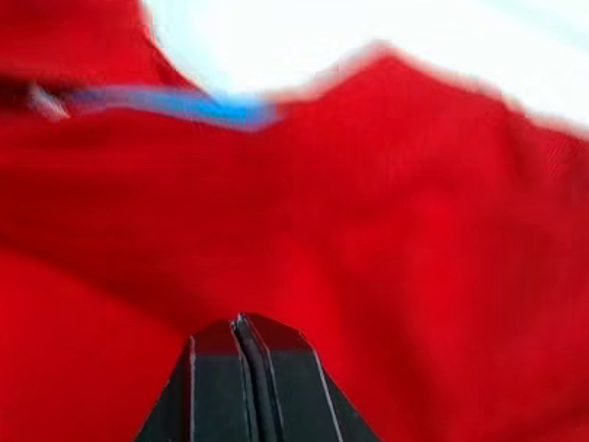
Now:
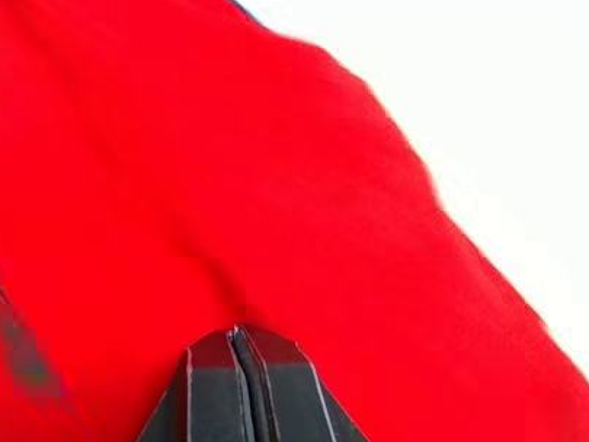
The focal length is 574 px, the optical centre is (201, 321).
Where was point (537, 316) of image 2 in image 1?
out of view
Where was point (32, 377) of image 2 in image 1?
out of view
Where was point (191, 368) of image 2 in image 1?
on the gripper
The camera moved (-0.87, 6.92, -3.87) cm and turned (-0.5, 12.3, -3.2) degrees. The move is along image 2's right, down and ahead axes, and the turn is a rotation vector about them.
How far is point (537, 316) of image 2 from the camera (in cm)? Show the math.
Same point in image 1: out of view, so can't triangulate
Depth ≈ 10.8 cm
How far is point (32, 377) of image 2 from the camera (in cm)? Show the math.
Same point in image 1: out of view, so can't triangulate
Depth ≈ 9.4 cm
